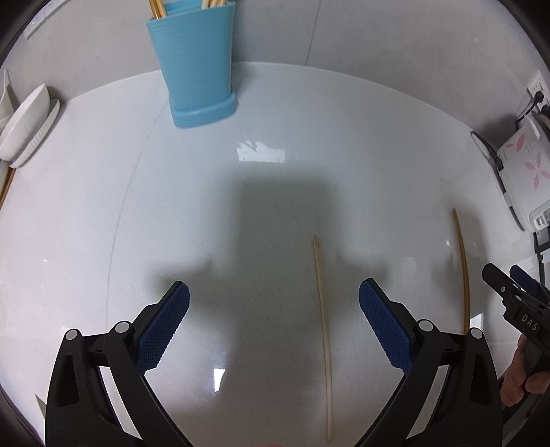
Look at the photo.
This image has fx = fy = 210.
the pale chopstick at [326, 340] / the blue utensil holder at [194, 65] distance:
26.2 cm
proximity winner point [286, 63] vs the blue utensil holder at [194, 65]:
the blue utensil holder at [194, 65]
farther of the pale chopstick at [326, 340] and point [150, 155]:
point [150, 155]
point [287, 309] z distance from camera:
15.5 cm
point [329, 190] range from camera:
19.5 cm
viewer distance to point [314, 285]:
16.3 cm
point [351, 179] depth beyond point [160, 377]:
7.9 cm
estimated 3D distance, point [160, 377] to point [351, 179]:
25.7 cm
